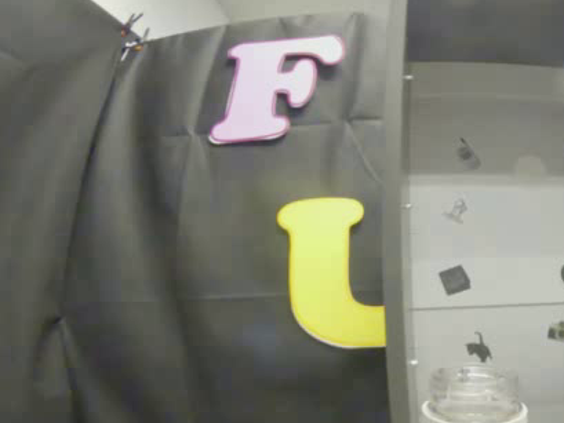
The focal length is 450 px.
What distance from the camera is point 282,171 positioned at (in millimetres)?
930

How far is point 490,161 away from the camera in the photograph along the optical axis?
623 mm

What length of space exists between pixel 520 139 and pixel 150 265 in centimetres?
75.6

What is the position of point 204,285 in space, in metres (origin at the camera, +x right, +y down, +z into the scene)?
(-0.160, 0.157, 0.870)

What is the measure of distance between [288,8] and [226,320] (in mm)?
1989

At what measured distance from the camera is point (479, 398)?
0.096m

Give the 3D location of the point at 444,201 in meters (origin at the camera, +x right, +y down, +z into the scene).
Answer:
(0.238, -0.019, 0.620)

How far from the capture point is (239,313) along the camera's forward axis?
834 mm

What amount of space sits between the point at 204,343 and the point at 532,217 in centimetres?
65.2

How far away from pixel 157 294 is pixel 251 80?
0.583 meters

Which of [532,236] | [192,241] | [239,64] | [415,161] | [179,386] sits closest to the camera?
[532,236]

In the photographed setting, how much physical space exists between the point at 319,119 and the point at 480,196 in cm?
46.6

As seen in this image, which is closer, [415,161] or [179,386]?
[415,161]

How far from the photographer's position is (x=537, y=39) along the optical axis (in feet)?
1.754

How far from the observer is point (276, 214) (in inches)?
35.12

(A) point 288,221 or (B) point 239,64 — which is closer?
(A) point 288,221

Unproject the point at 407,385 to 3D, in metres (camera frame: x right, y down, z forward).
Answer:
(0.087, 0.145, 0.291)

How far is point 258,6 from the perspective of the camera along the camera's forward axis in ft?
7.359

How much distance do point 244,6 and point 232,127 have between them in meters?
1.675

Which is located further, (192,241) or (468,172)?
(192,241)

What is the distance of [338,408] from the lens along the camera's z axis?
730mm

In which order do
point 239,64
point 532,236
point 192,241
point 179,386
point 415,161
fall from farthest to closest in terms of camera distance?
1. point 239,64
2. point 192,241
3. point 179,386
4. point 415,161
5. point 532,236

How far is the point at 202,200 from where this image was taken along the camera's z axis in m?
0.944
